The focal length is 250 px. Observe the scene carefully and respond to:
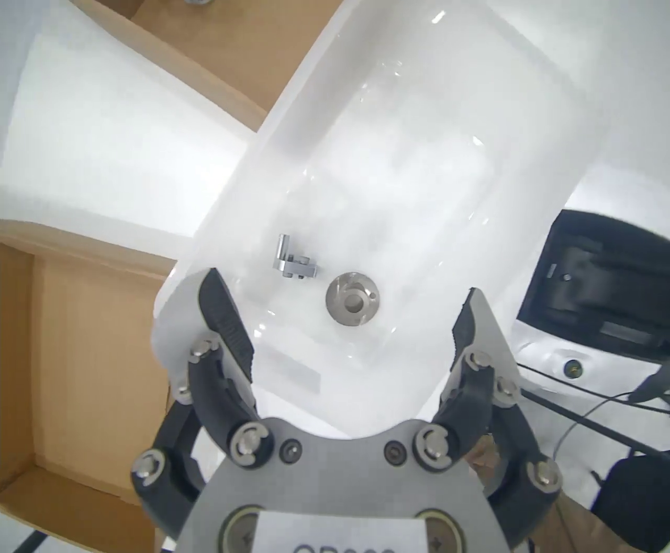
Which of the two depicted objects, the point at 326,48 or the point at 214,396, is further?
the point at 326,48

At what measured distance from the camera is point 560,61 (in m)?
0.227

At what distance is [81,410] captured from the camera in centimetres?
26.5

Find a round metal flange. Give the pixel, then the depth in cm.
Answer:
[352,298], 25.5 cm

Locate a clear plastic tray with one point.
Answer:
(419, 157)

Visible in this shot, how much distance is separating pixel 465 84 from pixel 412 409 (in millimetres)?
344

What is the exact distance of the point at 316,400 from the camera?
27.8cm

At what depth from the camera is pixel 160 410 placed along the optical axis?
0.270 meters

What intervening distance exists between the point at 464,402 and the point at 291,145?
0.241 m

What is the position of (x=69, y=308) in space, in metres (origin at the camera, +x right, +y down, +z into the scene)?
(-0.278, 0.032, 0.250)

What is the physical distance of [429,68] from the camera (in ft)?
0.760

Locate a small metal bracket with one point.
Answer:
(293, 262)

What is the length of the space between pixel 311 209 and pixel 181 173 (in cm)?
13.0

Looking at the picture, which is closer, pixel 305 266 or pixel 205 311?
pixel 205 311

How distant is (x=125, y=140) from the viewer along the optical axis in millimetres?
229

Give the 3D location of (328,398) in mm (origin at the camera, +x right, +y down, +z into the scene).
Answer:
(-1, 133, 278)

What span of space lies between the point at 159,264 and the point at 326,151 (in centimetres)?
19.7

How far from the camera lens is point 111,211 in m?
0.238

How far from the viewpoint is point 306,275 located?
24.4cm

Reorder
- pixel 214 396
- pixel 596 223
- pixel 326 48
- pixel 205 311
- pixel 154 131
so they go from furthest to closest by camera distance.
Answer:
pixel 596 223
pixel 154 131
pixel 326 48
pixel 205 311
pixel 214 396
